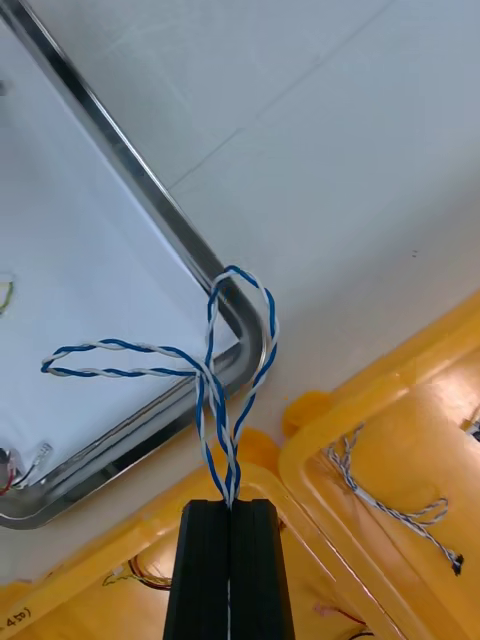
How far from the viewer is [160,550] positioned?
12.80 inches

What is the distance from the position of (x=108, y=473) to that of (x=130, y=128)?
241 millimetres

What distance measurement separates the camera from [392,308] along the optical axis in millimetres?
281

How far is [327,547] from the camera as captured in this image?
0.24 meters

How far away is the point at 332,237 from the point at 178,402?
159 mm

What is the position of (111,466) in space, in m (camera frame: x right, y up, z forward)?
(-0.085, -0.104, 0.279)

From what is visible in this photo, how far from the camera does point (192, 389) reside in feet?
0.93

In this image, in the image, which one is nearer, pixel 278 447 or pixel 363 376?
pixel 363 376

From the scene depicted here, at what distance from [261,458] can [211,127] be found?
22.3 centimetres

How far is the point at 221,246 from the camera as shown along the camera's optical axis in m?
0.28

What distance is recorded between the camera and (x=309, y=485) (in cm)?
23.7

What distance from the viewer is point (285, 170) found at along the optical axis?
0.877ft

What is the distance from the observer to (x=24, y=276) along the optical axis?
28.8 centimetres

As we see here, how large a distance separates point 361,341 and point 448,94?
0.17 metres

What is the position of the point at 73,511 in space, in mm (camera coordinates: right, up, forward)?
(-131, -160, 325)

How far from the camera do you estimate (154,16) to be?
0.25m

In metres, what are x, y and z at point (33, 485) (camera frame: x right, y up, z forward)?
(-0.159, -0.133, 0.313)

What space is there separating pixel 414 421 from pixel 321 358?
8.4 centimetres

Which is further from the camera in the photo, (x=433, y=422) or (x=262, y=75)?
(x=433, y=422)

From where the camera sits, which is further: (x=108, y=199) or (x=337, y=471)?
(x=337, y=471)

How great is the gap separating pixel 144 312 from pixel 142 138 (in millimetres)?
120
